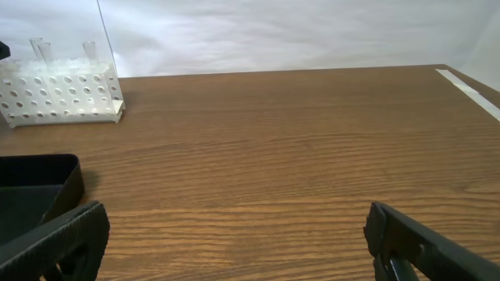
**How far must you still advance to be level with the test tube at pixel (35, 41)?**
approximately 326 millimetres

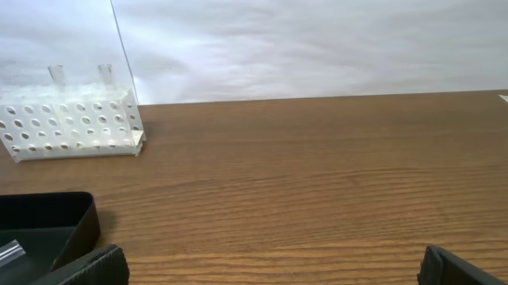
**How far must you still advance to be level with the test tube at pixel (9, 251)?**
approximately 146 millimetres

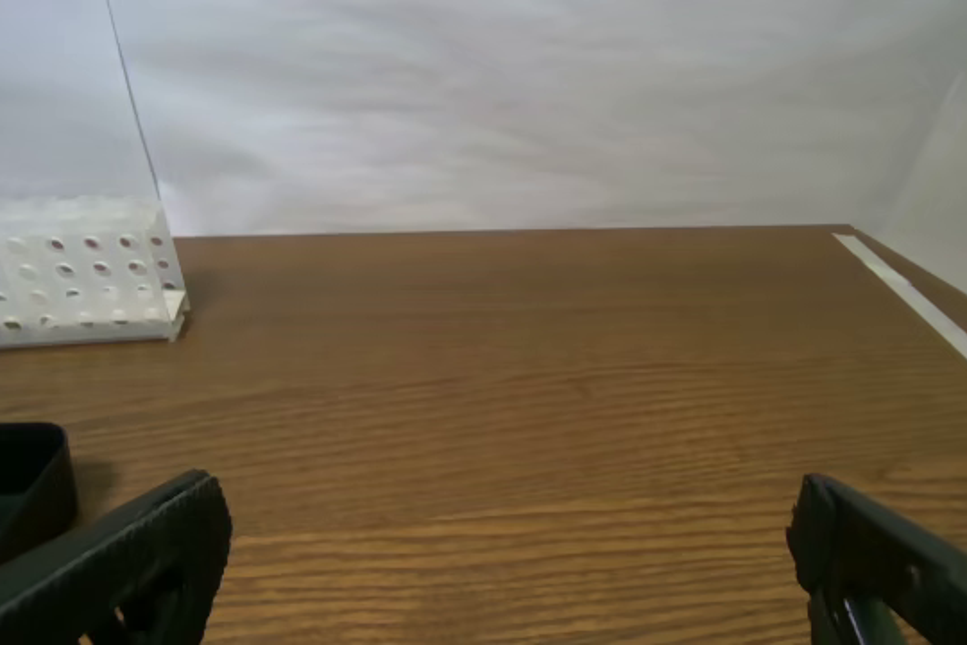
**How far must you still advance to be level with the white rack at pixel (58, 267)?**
approximately 286 millimetres

